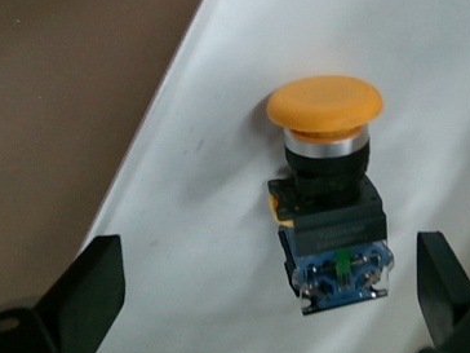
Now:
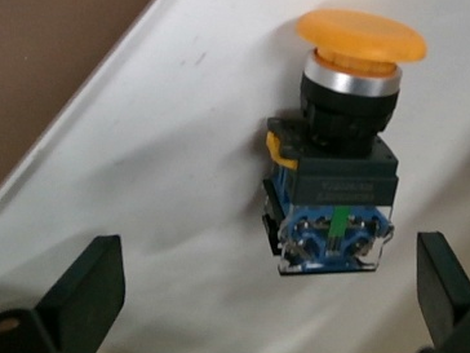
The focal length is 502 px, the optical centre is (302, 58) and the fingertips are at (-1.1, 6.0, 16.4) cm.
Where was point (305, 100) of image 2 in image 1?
[290, 166]
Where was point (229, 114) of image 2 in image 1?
[235, 183]
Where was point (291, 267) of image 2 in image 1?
[311, 306]
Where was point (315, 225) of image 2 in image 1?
[322, 269]
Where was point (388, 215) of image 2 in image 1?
[384, 247]
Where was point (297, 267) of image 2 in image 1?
[316, 305]
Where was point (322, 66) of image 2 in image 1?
[295, 138]
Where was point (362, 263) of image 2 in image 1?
[375, 290]
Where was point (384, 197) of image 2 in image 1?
[377, 233]
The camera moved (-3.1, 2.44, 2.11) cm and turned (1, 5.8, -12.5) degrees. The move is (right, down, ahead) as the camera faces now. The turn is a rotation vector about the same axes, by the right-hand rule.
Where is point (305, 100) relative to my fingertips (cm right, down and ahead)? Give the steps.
Same point in image 1: (290, 166)
Lens distortion: small
Corrected for the turn = (290, 166) rotated by (-1, -5.8, 12.5) degrees = (215, 165)
Shift in x = 215 - 305 = -90 px
Pixels from centre = 215 - 302 = -87 px
Depth = (focal length * move right - pixels from centre * move ahead) / shift = (502 * (-3.1) - (-87) * 2.11) / (-90) = (-1556.2 - (-183.57)) / (-90) = -1372.63 / (-90) = 15.3 cm
Right of the camera = (x - centre x) * depth / focal length = (305 - 302) * 15.3 / 502 = 0.1 cm
Down from the camera = (y - centre y) * depth / focal length = (100 - 58) * 15.3 / 502 = 1.3 cm
From the fingertips = (right, down, depth) - fingertips = (0.1, 1.3, 15.3) - (-1.1, 6.0, 16.4) = (1.2, -4.7, -1.1) cm
If I closed now, would that point be between the fingertips? no
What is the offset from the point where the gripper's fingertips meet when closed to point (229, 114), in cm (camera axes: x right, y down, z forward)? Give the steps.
Same point in image 1: (235, 183)
Lens distortion: small
Corrected for the turn = (235, 183) rotated by (-1, -5.8, 12.5) degrees = (155, 172)
Shift in x = 155 - 229 = -74 px
Pixels from centre = 155 - 302 = -147 px
Depth = (focal length * move right - pixels from centre * move ahead) / shift = (502 * (-3.1) - (-147) * 2.11) / (-74) = (-1556.2 - (-310.17)) / (-74) = -1246.03 / (-74) = 16.8 cm
Right of the camera = (x - centre x) * depth / focal length = (229 - 302) * 16.8 / 502 = -2.4 cm
Down from the camera = (y - centre y) * depth / focal length = (114 - 58) * 16.8 / 502 = 1.9 cm
From the fingertips = (right, down, depth) - fingertips = (-2.4, 1.9, 16.8) - (-1.1, 6.0, 16.4) = (-1.3, -4.1, 0.4) cm
If I closed now, would that point be between the fingertips? no
